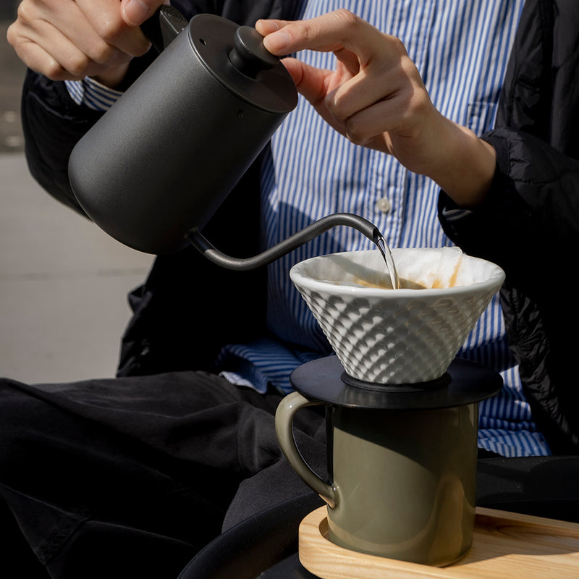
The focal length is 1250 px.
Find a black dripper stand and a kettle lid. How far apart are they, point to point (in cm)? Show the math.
Black dripper stand: at (395, 396), depth ≈ 65.3 cm
Kettle lid: at (242, 63), depth ≈ 72.7 cm
Offset in the image plane ≈ 20.5 cm
Depth offset = 72.7 - 65.3 = 7.4 cm
Straight-line distance = sqrt(offset in the image plane^2 + depth offset^2) = sqrt(20.5^2 + 7.4^2) = 21.8 cm
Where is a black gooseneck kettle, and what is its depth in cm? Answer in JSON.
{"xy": [188, 140], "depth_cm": 73.3}
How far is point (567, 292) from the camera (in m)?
0.926
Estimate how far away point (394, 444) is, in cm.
65.6
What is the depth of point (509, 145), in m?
0.892
